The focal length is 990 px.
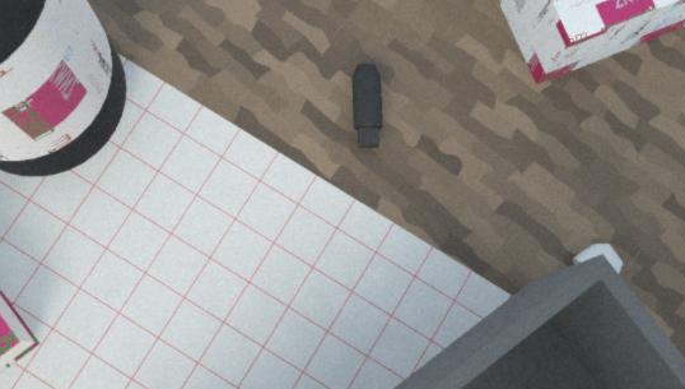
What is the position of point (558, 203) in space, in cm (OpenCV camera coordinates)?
(11.0, 0.5, 50.6)

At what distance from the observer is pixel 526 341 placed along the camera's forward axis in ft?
1.608

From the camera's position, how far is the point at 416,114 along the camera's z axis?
511 mm

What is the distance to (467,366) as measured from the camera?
1.217 ft

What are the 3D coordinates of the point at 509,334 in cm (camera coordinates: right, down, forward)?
(6.3, 5.3, 37.4)

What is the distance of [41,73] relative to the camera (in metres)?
0.379

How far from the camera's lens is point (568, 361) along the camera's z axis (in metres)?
0.489

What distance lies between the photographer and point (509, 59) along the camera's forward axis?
0.518 meters

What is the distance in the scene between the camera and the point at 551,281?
0.422 metres

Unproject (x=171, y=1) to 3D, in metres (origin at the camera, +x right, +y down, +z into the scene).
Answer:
(-0.089, -0.100, 0.516)

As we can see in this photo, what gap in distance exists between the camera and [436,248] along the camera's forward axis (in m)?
0.499

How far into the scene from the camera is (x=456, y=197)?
19.85 inches

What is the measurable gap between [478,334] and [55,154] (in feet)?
0.694
